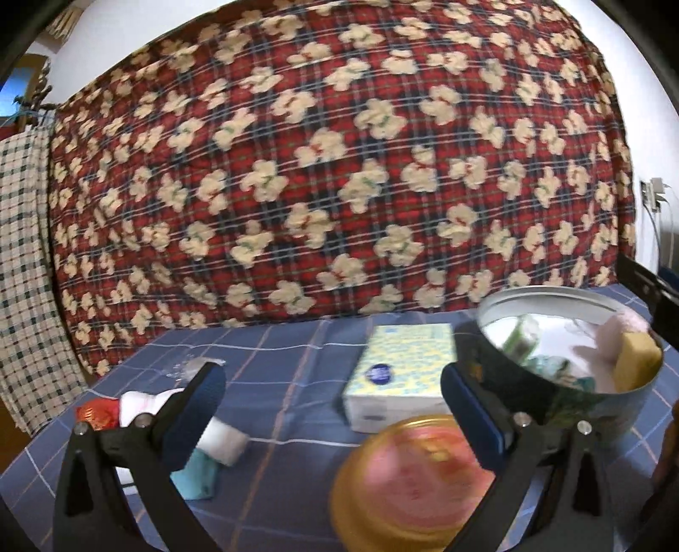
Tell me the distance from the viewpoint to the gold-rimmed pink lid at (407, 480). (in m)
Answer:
The gold-rimmed pink lid at (407, 480) sits about 0.109 metres away.
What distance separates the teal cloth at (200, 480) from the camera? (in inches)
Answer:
I'd say 5.8 inches.
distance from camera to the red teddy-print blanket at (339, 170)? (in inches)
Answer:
That's 14.4 inches.
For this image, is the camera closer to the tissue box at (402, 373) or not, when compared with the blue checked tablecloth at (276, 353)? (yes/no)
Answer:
yes
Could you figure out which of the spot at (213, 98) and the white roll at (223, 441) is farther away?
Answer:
The spot at (213, 98) sits farther back.
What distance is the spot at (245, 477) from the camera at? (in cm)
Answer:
Maybe 16.6 centimetres.
